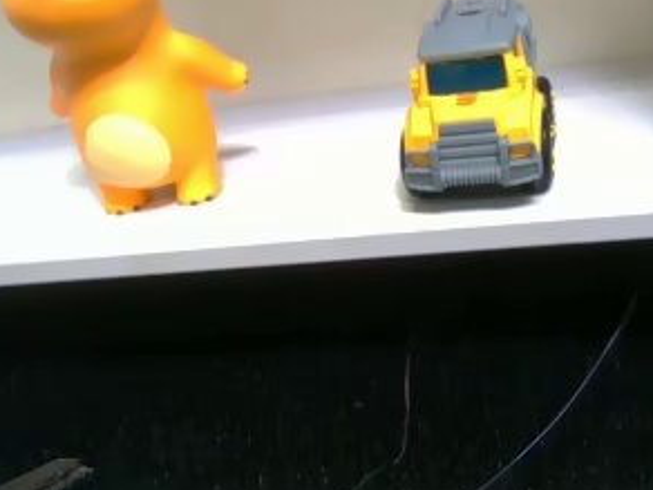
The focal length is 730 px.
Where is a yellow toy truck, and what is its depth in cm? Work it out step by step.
Location: (479, 130)
Opposite edges: (412, 93), (551, 93)
Size in the image = 551 − 412 = 139 px
True size ≈ 5.8 cm
Depth = focal length × true size / size in the image = 730 × 5.8 / 139 = 30.5 cm
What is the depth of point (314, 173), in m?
0.371
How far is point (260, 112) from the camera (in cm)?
46.9
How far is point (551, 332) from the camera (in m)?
0.378
